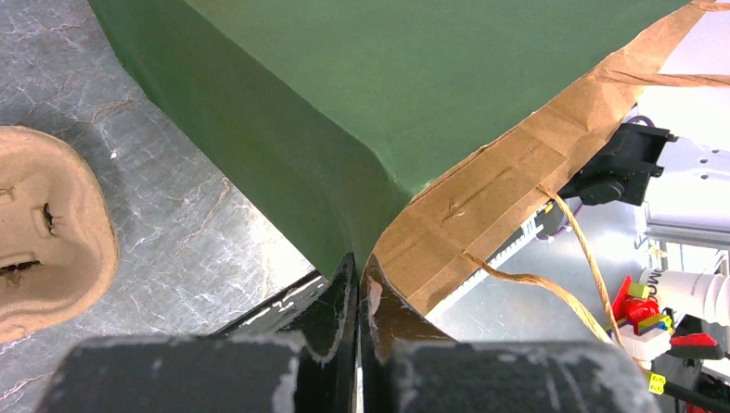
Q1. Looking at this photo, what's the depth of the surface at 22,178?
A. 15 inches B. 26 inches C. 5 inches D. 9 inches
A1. D

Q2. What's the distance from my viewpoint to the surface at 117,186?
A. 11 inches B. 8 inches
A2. A

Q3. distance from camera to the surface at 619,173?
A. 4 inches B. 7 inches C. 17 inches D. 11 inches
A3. C

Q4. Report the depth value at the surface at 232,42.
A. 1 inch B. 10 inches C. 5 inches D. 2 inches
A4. C

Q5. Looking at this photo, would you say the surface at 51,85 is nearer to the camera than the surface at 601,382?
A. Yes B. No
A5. B

